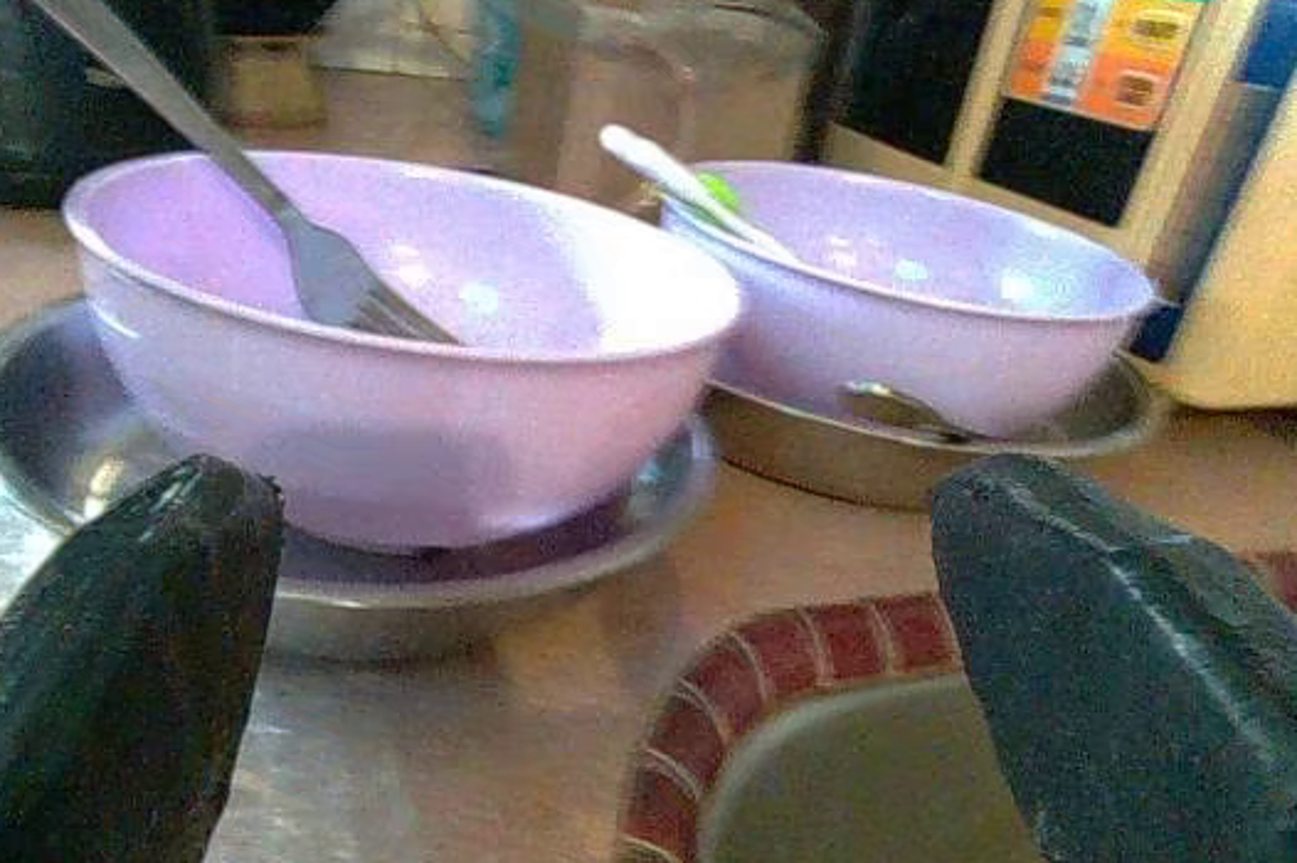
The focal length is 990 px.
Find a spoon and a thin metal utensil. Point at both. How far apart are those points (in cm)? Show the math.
Spoon: at (874, 400), depth: about 25.2 cm
Thin metal utensil: at (343, 289), depth: about 24.9 cm
Gap across the image: about 13.8 cm
Depth gap = 25.2 - 24.9 = 0.3 cm
Straight-line distance = sqrt(gap across the image^2 + depth gap^2) = sqrt(13.8^2 + 0.3^2) = 13.8 cm
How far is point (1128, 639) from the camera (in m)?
0.071
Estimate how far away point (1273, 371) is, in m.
0.323
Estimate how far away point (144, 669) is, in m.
0.066
